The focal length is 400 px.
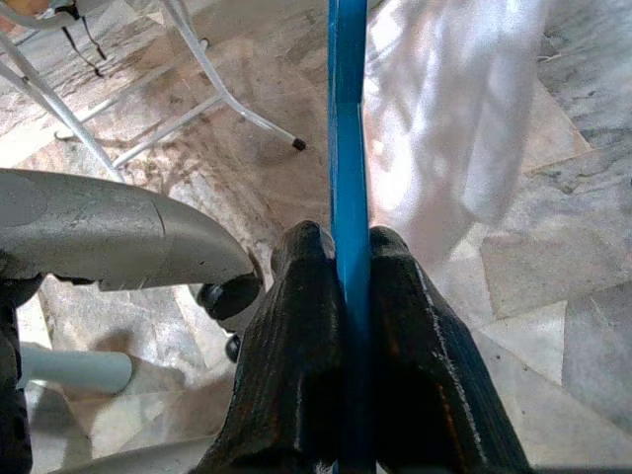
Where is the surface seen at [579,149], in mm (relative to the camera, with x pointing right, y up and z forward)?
(622, 199, 945)

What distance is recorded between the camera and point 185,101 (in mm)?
1246

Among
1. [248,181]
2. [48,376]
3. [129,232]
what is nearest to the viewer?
[129,232]

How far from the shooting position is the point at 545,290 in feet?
2.702

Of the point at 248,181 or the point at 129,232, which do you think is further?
the point at 248,181

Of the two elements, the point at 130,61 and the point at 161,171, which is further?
the point at 130,61

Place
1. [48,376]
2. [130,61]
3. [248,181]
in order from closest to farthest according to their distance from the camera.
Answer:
1. [48,376]
2. [248,181]
3. [130,61]

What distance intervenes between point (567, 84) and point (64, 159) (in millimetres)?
1457

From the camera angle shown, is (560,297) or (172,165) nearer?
(560,297)

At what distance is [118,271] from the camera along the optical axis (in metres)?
0.364

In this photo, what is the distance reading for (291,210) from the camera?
0.993 meters

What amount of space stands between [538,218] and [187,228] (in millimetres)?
794

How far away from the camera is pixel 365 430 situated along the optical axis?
0.062 meters

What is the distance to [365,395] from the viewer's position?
6.3 cm

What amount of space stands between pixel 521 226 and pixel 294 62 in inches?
31.53

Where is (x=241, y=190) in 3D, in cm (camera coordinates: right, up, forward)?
(-19.7, 11.4, 105.4)

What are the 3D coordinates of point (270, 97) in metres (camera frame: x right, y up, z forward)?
(-0.136, 0.400, 1.176)

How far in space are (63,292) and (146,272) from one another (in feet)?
2.742

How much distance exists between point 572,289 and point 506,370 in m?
0.220

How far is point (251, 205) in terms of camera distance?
3.364ft

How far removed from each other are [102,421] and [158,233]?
2.395 ft

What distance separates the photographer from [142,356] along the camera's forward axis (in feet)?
3.027

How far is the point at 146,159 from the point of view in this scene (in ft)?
3.836
